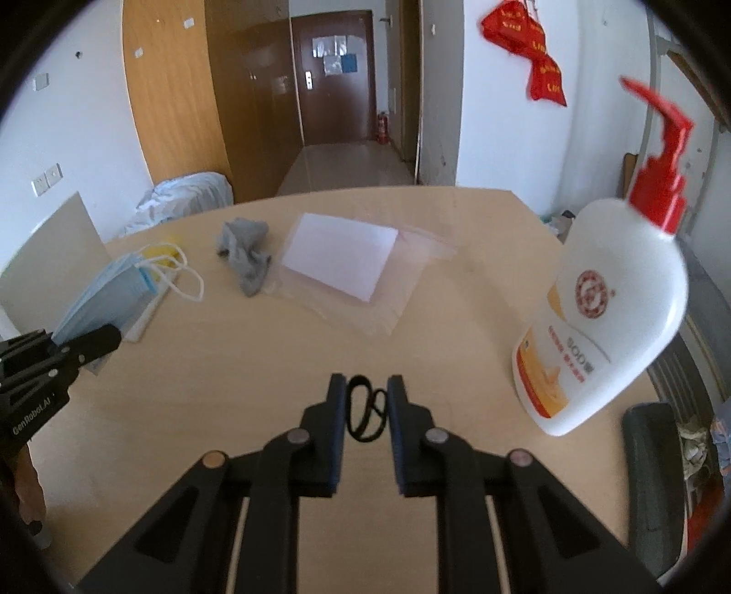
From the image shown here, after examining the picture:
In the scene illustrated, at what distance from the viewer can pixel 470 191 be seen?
388 millimetres

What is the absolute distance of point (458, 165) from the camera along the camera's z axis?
4.092 feet

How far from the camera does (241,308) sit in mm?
236

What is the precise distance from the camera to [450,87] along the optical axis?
1.07 meters

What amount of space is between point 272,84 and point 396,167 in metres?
1.44

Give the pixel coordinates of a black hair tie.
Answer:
(363,414)

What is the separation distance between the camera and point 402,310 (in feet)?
0.74

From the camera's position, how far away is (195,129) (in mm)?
1058

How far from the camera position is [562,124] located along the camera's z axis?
990mm

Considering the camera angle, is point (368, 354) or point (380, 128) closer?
point (368, 354)

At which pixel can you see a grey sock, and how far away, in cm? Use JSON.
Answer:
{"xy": [246, 254], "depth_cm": 24.7}

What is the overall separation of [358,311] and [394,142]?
3242 mm

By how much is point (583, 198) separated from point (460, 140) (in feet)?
3.26

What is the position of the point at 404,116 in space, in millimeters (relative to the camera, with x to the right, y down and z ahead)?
(367, -1841, 2170)

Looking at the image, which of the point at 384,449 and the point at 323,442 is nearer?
the point at 323,442

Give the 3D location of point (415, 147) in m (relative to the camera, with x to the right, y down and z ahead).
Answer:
(0.490, -1.595, 2.372)

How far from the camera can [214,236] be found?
0.33 m

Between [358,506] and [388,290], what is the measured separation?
172mm

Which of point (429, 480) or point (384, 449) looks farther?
point (384, 449)
